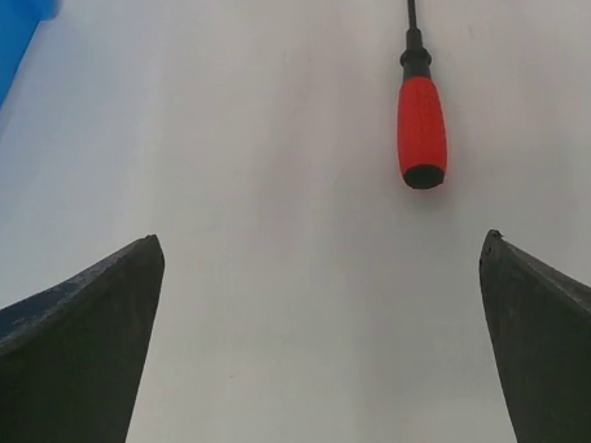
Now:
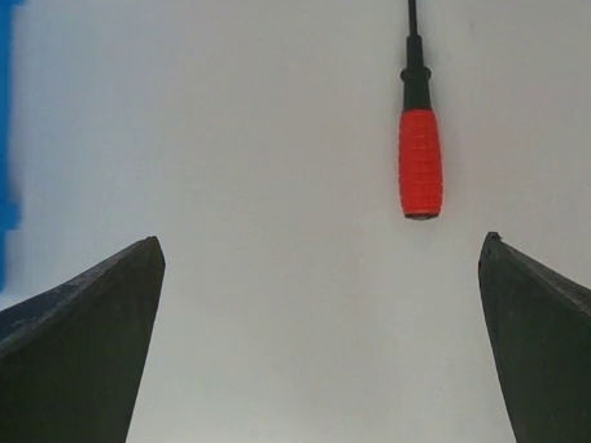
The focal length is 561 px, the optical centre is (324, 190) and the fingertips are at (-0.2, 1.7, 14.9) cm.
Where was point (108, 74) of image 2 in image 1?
[111, 67]
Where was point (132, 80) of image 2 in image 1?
[133, 72]
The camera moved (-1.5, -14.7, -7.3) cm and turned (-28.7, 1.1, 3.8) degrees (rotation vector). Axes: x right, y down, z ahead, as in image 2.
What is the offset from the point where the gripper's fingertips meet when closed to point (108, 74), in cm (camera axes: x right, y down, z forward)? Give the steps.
Same point in image 1: (111, 67)
Lens distortion: small
Without the rotation = (111, 67) rotated by (28.7, -1.1, -3.8) degrees = (14, -280)
Shift in y = -280 - 74 = -354 px
Pixels from centre = -280 - 190 = -470 px
Depth = (focal length * move down - pixels from centre * move ahead) / shift = (561 * (-14.7) - (-470) * (-7.3)) / (-354) = (-8246.7 - 3431) / (-354) = -11677.7 / (-354) = 33.0 cm
Right of the camera ~ -12.9 cm
Down from the camera ~ -6.9 cm
From the fingertips = (right, down, depth) - fingertips = (-12.9, -6.9, 33.0) - (-0.2, 1.7, 14.9) = (-12.7, -8.6, 18.1) cm
Between the fingers? no
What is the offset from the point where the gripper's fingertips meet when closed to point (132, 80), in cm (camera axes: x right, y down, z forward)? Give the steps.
Same point in image 1: (133, 72)
Lens distortion: small
Without the rotation = (133, 72) rotated by (28.7, -1.1, -3.8) degrees = (44, -273)
Shift in y = -273 - 80 = -353 px
Pixels from centre = -273 - 190 = -463 px
Depth = (focal length * move down - pixels from centre * move ahead) / shift = (561 * (-14.7) - (-463) * (-7.3)) / (-353) = (-8246.7 - 3379.9) / (-353) = -11626.6 / (-353) = 32.9 cm
Right of the camera = (x - centre x) * depth / focal length = (132 - 324) * 32.9 / 561 = -11.3 cm
Down from the camera = (y - centre y) * depth / focal length = (80 - 190) * 32.9 / 561 = -6.5 cm
From the fingertips = (right, down, depth) - fingertips = (-11.3, -6.5, 32.9) - (-0.2, 1.7, 14.9) = (-11.1, -8.2, 18.0) cm
Between the fingers? no
